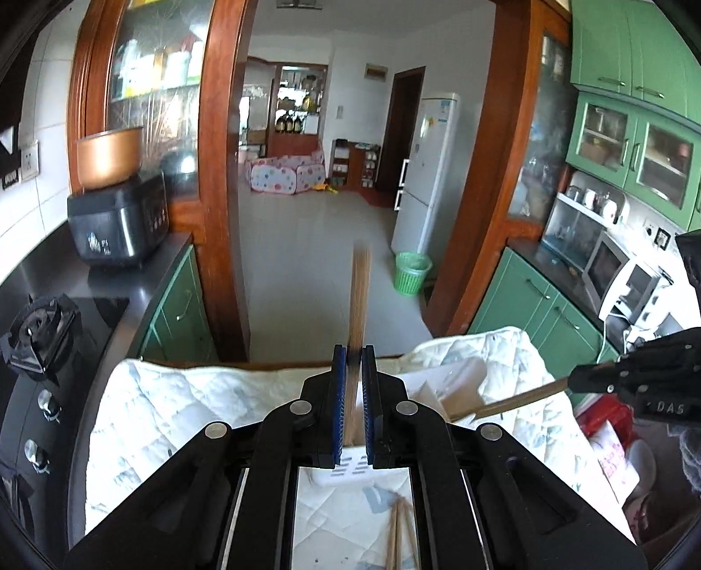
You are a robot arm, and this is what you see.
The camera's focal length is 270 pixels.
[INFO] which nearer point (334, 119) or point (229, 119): point (229, 119)
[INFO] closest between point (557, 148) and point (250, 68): point (557, 148)
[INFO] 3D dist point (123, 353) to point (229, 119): 0.72 m
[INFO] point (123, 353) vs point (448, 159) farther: point (448, 159)
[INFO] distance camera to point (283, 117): 3.90 m
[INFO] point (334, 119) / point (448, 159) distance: 2.78 m
